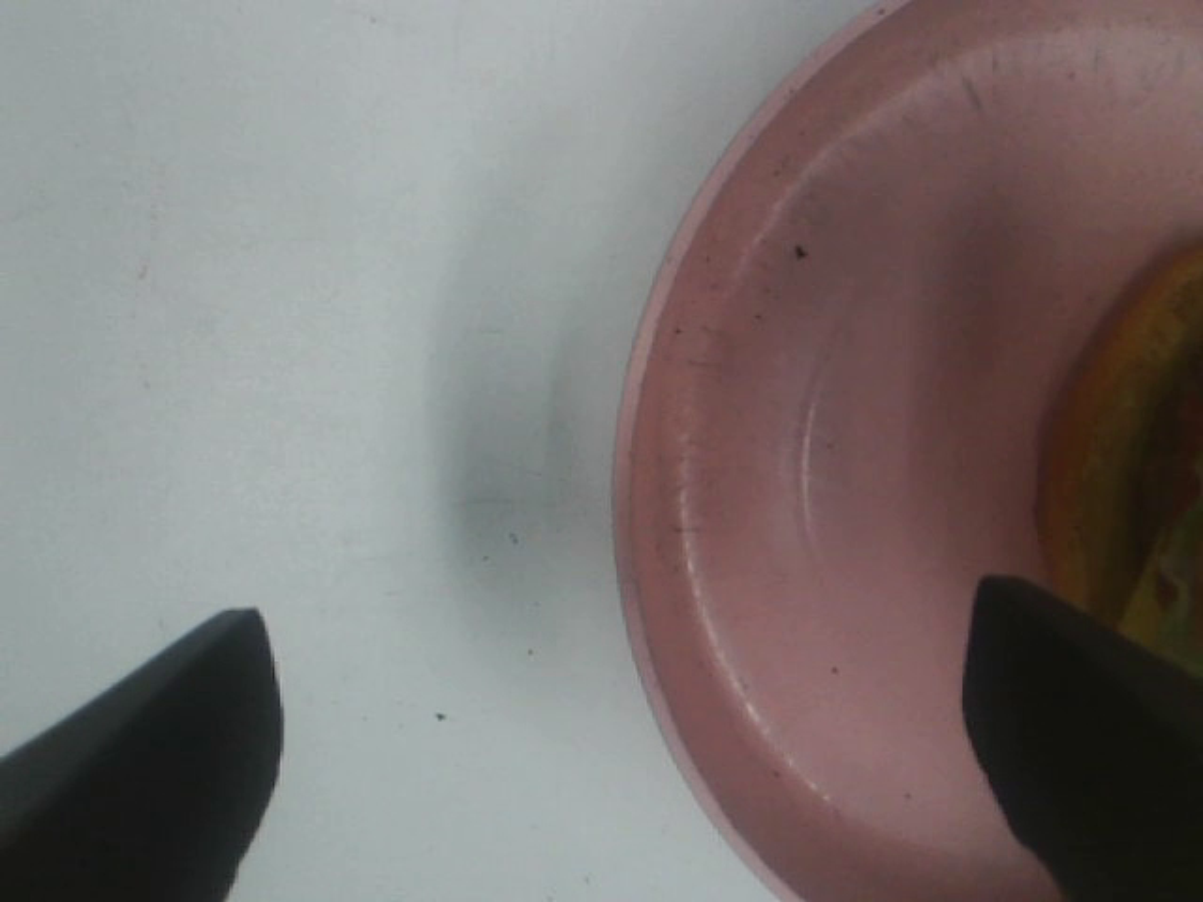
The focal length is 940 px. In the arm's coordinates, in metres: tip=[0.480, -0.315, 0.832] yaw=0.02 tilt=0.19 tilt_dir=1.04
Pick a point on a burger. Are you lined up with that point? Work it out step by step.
Burger: pixel (1132, 451)
Spot straight below the gripper: (555, 490)
Offset right in the image ~ 0.111 m
Offset up in the image ~ 0.013 m
Image right, in the arm's axes = (cos(yaw), sin(yaw)) = (cos(0.02), sin(0.02)) = (1.000, 0.020)
Image up, in the arm's axes = (-sin(yaw), cos(yaw)) = (-0.020, 1.000)
Move = offset right * image right + offset up * image up = 0.111 * (1.000, 0.020) + 0.013 * (-0.020, 1.000) = (0.111, 0.015) m
New position = tip + move = (0.480, -0.315) + (0.111, 0.015) = (0.591, -0.300) m
Distance to move = sqrt(0.111**2 + 0.015**2) = 0.112 m
Lined up (within 0.02 m)? 0.112 >= 0.02, so no
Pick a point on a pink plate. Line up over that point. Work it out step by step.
Pink plate: pixel (846, 470)
Spot straight below the gripper: (555, 490)
Offset right in the image ~ 0.058 m
Offset up in the image ~ 0.007 m
Image right, in the arm's axes = (cos(yaw), sin(yaw)) = (cos(0.02), sin(0.02)) = (1.000, 0.020)
Image up, in the arm's axes = (-sin(yaw), cos(yaw)) = (-0.020, 1.000)
Move = offset right * image right + offset up * image up = 0.058 * (1.000, 0.020) + 0.007 * (-0.020, 1.000) = (0.058, 0.008) m
New position = tip + move = (0.480, -0.315) + (0.058, 0.008) = (0.538, -0.307) m
Distance to move = sqrt(0.058**2 + 0.008**2) = 0.059 m
Lined up already (within 0.02 m)? 0.059 >= 0.02, so no
